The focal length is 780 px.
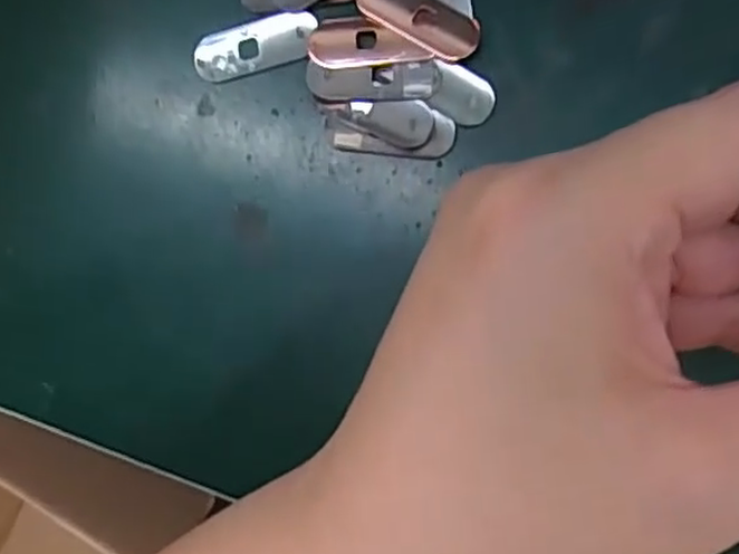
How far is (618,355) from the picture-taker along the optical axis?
0.383 ft

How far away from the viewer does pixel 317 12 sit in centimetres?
30.2

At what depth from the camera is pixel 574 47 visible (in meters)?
0.288

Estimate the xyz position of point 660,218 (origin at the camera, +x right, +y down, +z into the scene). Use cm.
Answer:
(4.3, -0.9, 11.6)

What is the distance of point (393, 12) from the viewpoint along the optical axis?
295 millimetres

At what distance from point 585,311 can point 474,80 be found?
192mm

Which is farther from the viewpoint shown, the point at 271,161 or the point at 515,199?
the point at 271,161

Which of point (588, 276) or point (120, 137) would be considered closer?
point (588, 276)

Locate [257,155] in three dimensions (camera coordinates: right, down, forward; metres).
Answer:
(-0.044, -0.047, 0.305)

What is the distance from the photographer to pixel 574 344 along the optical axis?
11.6 cm

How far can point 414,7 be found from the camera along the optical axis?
0.969 feet

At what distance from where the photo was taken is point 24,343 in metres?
0.316

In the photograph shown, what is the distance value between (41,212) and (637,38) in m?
0.240

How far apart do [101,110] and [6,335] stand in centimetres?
9.9

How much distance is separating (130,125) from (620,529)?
258 mm

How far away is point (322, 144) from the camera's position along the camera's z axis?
11.83 inches

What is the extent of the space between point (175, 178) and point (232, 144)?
0.027 metres

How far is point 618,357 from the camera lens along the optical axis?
117 millimetres

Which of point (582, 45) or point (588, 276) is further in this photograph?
point (582, 45)

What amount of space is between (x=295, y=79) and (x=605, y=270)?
0.213 meters

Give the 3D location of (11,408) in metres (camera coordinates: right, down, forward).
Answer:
(-0.146, 0.054, 0.320)
